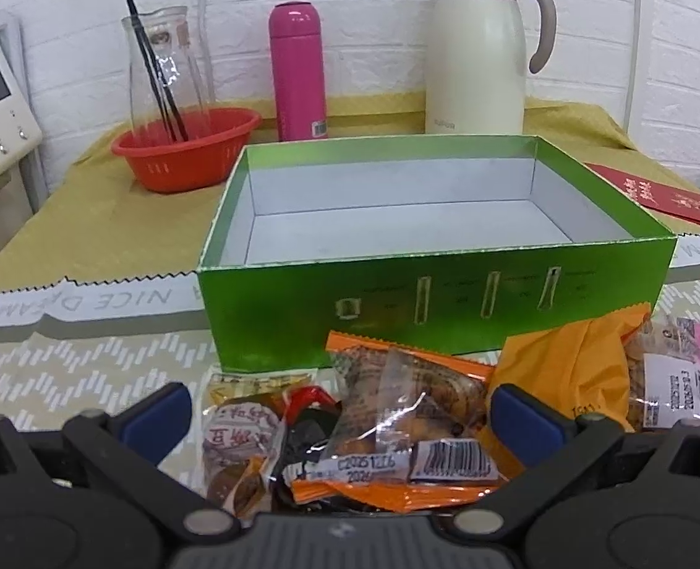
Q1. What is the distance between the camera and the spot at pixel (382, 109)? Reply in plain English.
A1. Its depth is about 0.609 m.

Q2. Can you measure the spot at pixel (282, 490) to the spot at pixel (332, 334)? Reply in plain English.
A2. Around 0.068 m, point to point.

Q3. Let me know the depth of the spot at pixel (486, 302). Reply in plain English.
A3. I'd say 0.238 m.

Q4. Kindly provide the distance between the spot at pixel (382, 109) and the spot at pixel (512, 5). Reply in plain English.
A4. About 0.234 m apart.

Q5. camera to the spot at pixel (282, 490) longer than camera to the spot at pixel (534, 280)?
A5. No

